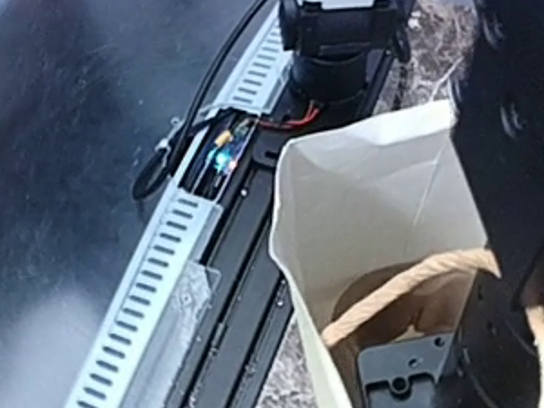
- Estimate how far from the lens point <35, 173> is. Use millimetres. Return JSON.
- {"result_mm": 512}
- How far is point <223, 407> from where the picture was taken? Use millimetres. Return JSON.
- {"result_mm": 410}
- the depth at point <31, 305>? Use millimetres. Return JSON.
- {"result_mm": 451}
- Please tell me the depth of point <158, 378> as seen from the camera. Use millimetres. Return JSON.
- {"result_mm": 421}
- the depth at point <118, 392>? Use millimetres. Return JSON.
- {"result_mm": 416}
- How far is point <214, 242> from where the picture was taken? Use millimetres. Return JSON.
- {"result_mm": 473}
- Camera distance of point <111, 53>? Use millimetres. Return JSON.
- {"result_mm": 576}
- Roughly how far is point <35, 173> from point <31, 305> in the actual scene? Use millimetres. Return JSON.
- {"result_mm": 122}
